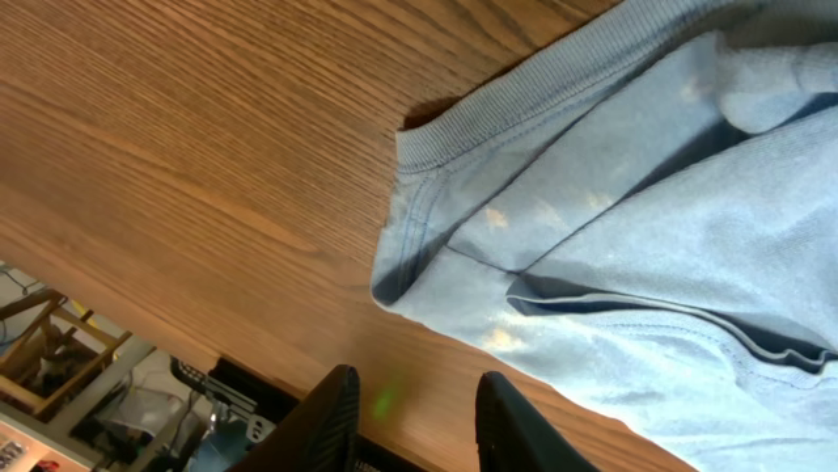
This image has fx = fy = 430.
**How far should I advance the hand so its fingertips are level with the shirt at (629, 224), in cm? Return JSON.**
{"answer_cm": 8.2}

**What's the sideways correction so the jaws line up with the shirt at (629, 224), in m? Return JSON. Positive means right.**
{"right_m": 0.083}

